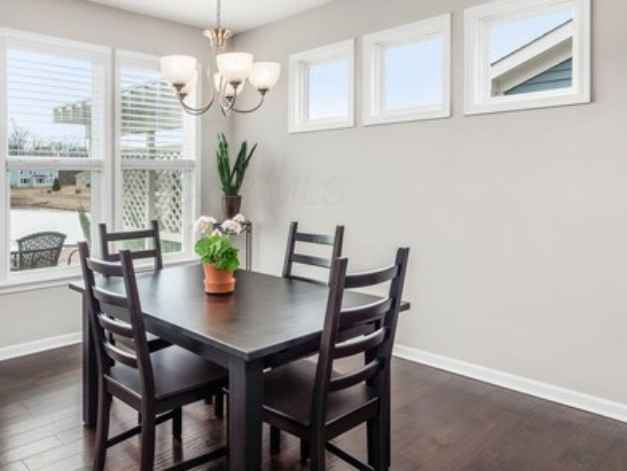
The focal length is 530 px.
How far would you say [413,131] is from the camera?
3.96 metres

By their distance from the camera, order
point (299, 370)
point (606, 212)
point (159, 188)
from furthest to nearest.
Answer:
point (159, 188), point (606, 212), point (299, 370)

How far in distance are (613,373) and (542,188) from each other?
1095 millimetres

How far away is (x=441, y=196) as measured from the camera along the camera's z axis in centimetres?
386

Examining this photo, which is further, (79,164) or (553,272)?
(79,164)

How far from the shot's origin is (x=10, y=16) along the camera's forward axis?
356cm

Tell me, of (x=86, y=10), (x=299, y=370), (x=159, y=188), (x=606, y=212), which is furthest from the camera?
(x=159, y=188)

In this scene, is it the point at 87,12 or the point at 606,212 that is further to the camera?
the point at 87,12

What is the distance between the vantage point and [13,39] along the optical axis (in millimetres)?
3587

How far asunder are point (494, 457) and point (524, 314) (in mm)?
1086

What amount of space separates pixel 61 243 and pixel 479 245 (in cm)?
312

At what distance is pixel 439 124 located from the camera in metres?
3.83

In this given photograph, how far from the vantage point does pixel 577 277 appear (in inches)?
132

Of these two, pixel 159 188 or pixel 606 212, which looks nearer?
pixel 606 212

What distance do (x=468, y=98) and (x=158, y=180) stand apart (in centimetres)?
271

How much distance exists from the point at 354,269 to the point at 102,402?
2.48 metres

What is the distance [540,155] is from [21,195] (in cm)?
360

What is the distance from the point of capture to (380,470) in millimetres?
2270

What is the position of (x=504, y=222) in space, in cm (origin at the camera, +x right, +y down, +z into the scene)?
(120, -10, 361)

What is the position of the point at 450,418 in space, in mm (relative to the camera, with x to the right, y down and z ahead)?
(739, 1002, 3178)

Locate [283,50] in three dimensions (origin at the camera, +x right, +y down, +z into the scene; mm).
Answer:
(-278, -1697, 4743)

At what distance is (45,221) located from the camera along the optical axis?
3952 mm

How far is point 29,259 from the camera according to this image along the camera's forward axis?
3.88 metres
